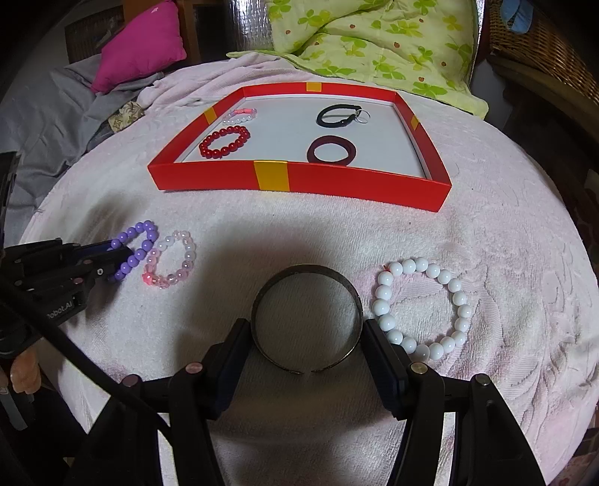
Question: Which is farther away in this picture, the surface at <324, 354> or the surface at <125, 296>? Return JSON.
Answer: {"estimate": "surface at <125, 296>"}

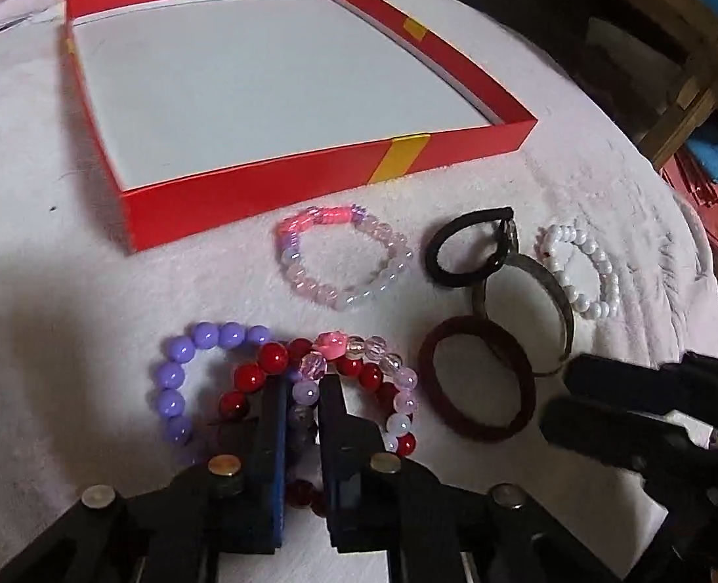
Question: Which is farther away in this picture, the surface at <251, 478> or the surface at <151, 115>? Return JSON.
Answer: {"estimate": "surface at <151, 115>"}

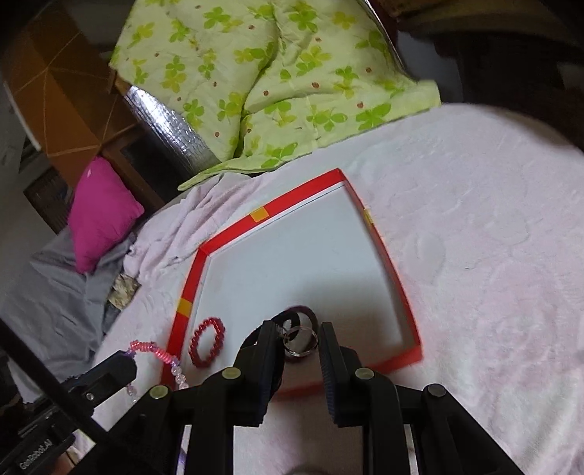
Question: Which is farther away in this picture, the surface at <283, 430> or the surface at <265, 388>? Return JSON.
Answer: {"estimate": "surface at <283, 430>"}

